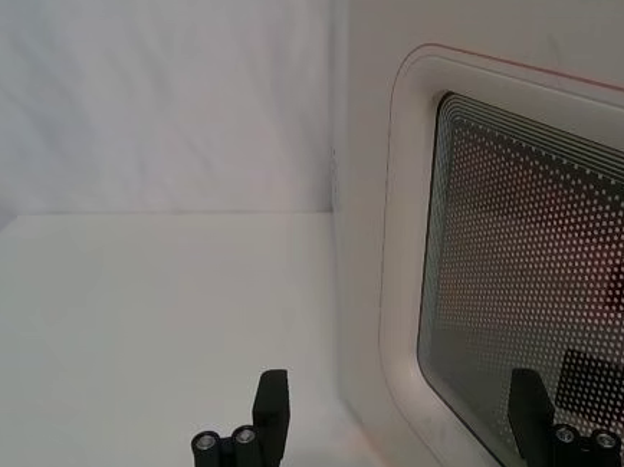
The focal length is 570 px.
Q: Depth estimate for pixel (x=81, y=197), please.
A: 565 mm.
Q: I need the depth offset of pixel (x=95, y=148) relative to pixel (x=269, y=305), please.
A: 104 mm.
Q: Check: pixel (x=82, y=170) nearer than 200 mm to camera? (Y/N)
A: N.
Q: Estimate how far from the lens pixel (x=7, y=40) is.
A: 498 mm.
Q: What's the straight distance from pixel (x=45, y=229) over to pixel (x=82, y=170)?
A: 63 mm.
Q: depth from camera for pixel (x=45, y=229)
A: 539 mm.
